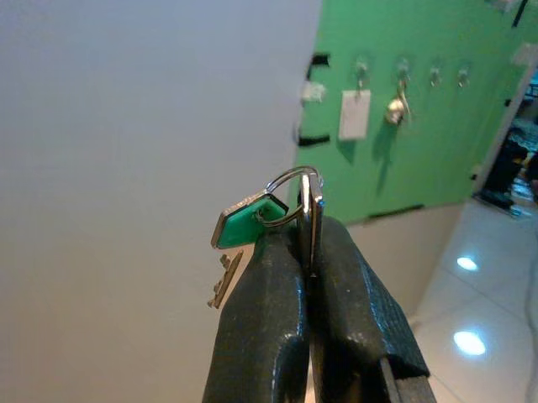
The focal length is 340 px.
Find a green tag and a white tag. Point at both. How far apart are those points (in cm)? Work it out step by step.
Green tag: pixel (238, 228), depth ≈ 9.7 cm
White tag: pixel (356, 104), depth ≈ 51.9 cm
Difference in the image plane ≈ 20.6 cm
Depth difference = 51.9 - 9.7 = 42.2 cm
Straight-line distance = sqrt(difference in the image plane^2 + depth difference^2) = sqrt(20.6^2 + 42.2^2) = 47.0 cm
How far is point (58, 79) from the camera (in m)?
0.332
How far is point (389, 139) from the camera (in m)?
0.608
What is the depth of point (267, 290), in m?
0.065
